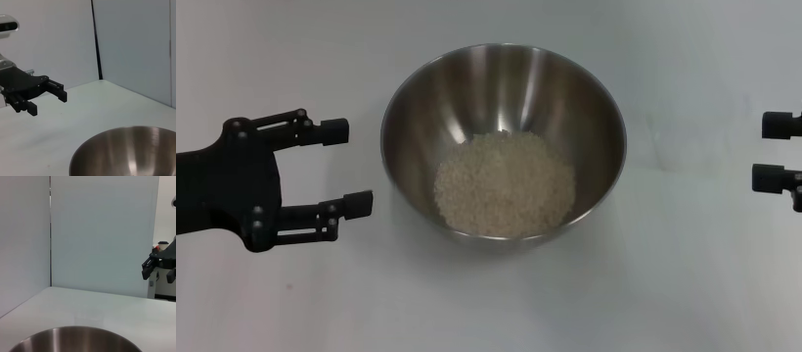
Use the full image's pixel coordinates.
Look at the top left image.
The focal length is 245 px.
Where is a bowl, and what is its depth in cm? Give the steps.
Location: (139, 148)
Endpoints: (141, 126), (141, 175)
Size in pixels = 175 - 126 = 49 px
Real size: about 9.4 cm
Depth = focal length * real size / size in pixels = 245 * 9.4 / 49 = 47.0 cm
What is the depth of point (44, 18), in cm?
89.2
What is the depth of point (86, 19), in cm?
97.1
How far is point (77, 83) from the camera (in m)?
1.033
